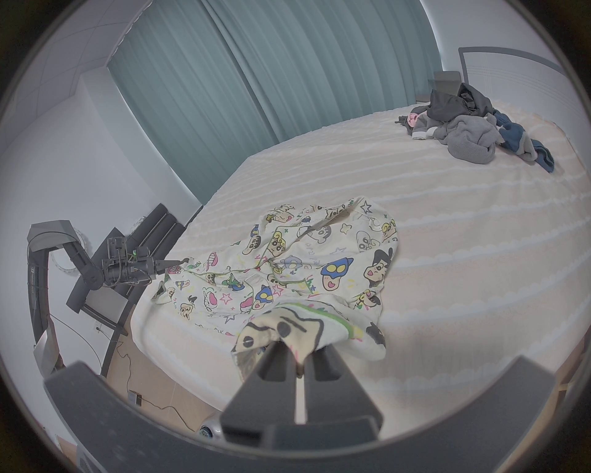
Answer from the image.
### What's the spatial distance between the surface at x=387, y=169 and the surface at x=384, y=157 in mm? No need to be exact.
Roughly 82 mm.

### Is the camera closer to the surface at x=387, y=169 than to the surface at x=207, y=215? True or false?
True.

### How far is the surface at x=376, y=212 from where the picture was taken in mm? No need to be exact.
It's about 251 mm away.

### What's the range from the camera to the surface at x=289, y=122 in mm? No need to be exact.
Depth: 1291 mm.

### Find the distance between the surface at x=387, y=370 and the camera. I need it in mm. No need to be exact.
The surface at x=387, y=370 sits about 123 mm away.

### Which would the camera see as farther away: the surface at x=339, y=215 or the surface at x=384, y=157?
The farther one is the surface at x=384, y=157.

